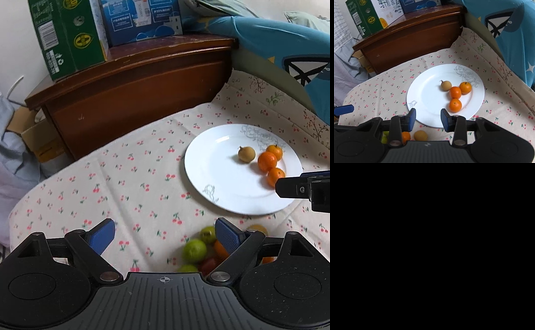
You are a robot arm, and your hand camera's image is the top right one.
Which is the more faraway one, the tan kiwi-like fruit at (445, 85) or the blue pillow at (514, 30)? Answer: The tan kiwi-like fruit.
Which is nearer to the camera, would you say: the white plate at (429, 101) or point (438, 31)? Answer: The white plate at (429, 101).
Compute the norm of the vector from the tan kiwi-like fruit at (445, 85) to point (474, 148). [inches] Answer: 9.0 in.
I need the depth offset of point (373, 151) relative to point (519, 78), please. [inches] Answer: -5.1 in.
